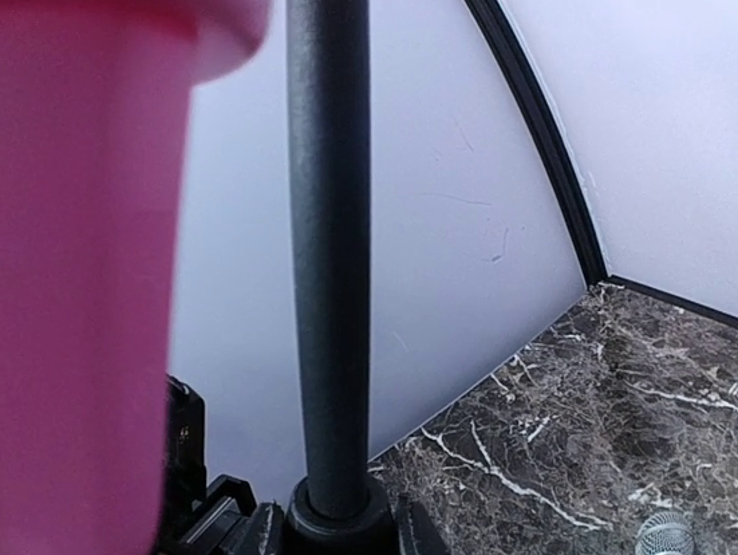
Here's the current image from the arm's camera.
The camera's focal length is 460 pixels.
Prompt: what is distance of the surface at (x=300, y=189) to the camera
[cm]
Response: Looks like 6.4 centimeters.

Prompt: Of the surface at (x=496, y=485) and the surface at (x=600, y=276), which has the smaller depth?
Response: The surface at (x=496, y=485) sits closer.

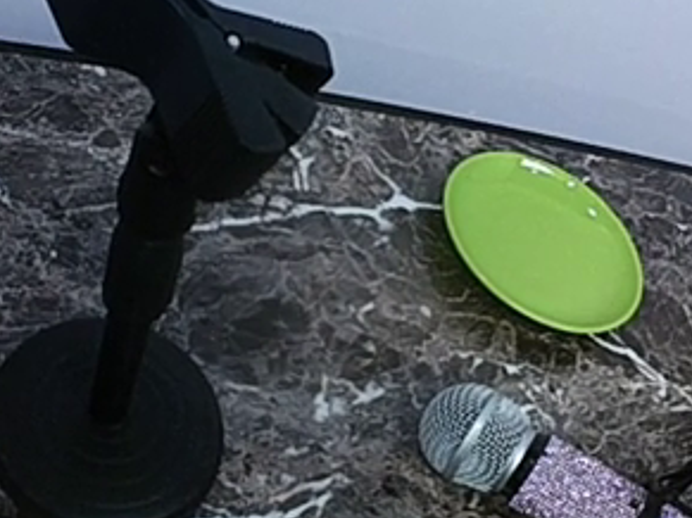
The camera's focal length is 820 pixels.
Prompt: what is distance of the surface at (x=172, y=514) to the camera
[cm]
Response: Looks like 33.1 centimeters.

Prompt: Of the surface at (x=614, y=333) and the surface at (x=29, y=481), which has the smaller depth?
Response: The surface at (x=29, y=481) sits closer.

